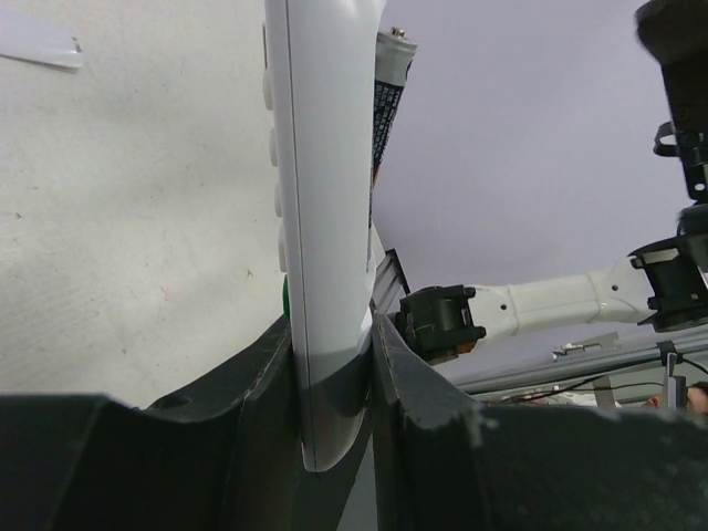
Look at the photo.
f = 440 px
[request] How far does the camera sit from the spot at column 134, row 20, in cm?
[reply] It's 34 cm away.
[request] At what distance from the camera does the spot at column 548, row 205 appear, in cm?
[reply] Somewhere near 72 cm.
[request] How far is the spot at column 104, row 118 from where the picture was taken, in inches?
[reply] It's roughly 11 in from the lens.
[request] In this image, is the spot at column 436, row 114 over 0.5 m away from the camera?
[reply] yep
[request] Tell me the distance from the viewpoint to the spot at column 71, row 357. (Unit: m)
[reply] Roughly 0.22 m from the viewpoint.
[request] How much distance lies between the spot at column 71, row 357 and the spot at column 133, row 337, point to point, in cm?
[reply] Just about 4 cm.
